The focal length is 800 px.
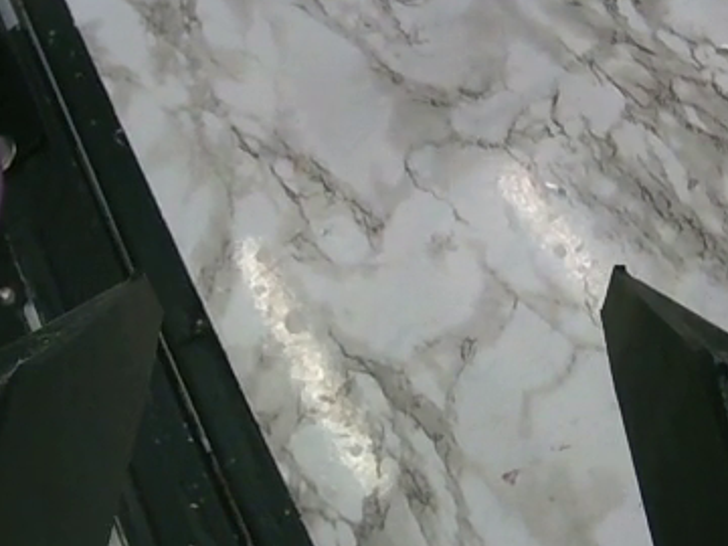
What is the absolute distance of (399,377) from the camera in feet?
1.45

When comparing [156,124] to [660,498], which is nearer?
[660,498]

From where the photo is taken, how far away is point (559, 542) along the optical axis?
399 mm

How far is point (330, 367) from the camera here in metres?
0.45

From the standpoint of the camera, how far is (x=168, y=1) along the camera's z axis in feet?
1.80

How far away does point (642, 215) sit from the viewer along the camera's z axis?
422 millimetres

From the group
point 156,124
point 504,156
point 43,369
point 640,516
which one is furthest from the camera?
point 156,124

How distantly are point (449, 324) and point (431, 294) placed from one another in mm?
20

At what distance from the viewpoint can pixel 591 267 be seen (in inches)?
16.69

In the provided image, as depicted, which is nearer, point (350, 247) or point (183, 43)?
point (350, 247)

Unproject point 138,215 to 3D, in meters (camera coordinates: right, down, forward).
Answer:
(-0.144, -0.038, 0.517)

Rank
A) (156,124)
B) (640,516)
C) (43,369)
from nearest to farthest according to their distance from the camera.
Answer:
1. (43,369)
2. (640,516)
3. (156,124)

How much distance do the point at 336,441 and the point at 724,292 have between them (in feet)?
0.72

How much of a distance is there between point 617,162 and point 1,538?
39.2 cm

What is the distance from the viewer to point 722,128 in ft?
1.38

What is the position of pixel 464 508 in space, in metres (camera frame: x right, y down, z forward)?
(0.052, 0.120, 0.416)

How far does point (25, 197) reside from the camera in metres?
0.54

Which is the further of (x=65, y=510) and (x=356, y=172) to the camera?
(x=356, y=172)

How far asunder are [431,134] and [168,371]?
210 millimetres

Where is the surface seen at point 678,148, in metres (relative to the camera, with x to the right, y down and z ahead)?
(0.174, -0.068, 0.424)

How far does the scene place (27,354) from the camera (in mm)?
111

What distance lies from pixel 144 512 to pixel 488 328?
0.721 feet

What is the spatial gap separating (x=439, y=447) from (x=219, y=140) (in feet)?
0.78
